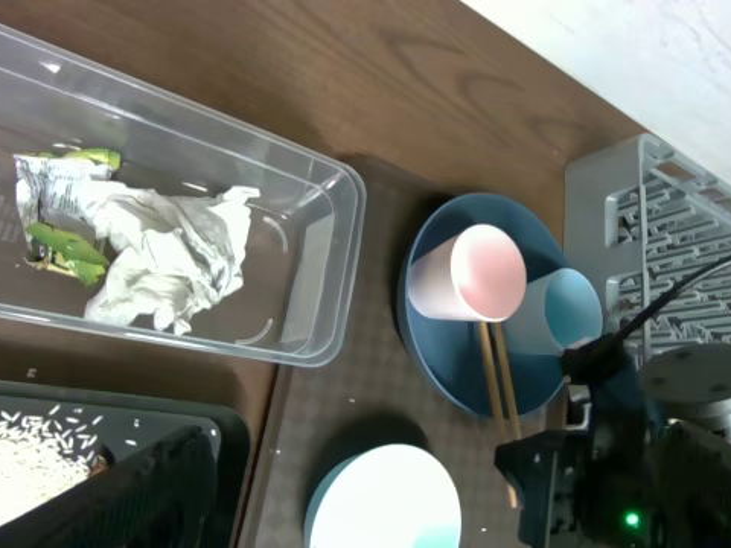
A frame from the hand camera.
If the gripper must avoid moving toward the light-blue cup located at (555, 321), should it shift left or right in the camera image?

left

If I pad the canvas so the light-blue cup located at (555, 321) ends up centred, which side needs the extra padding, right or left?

right

